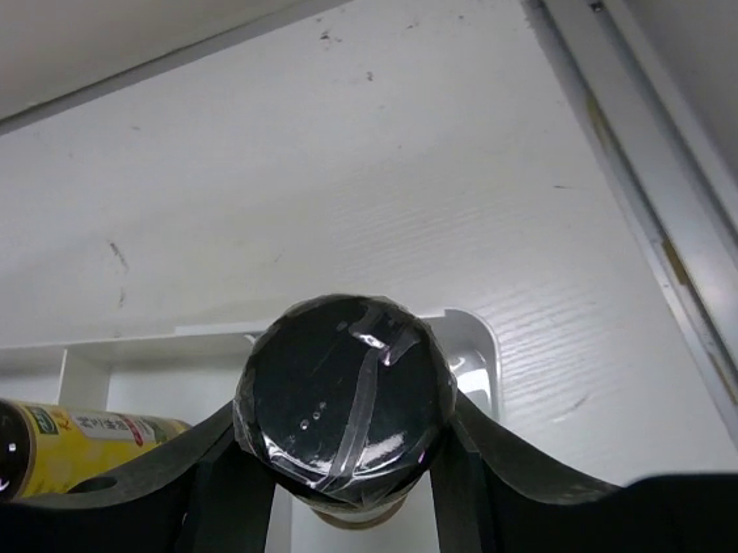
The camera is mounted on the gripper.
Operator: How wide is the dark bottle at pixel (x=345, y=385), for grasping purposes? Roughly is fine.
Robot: 4 centimetres.
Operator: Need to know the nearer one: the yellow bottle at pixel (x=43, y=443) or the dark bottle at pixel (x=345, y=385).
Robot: The dark bottle.
